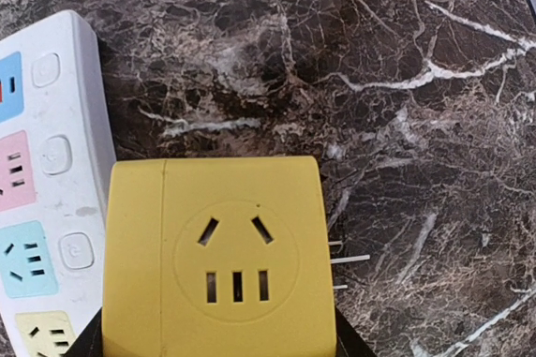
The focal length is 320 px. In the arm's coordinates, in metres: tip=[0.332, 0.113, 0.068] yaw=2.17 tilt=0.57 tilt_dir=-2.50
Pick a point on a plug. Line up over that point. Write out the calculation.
Plug: at (218, 272)
Going straight down, the gripper lands at: (228, 318)
Offset right in the picture: about -0.001 m
Offset up in the picture: about 0.021 m
Picture right, in the arm's axes = (cos(yaw), sin(yaw)) = (cos(2.17), sin(2.17)) = (-0.564, 0.826)
Picture up, in the arm's axes = (-sin(yaw), cos(yaw)) = (-0.826, -0.564)
Move = offset right * picture right + offset up * picture up = -0.001 * (-0.564, 0.826) + 0.021 * (-0.826, -0.564) = (-0.017, -0.013) m
New position = tip + move = (0.332, 0.113) + (-0.017, -0.013) = (0.315, 0.100) m
Distance to move = sqrt((-0.017)^2 + (-0.013)^2) = 0.021 m
Already lined up (within 0.02 m)? 0.021 >= 0.02, so no
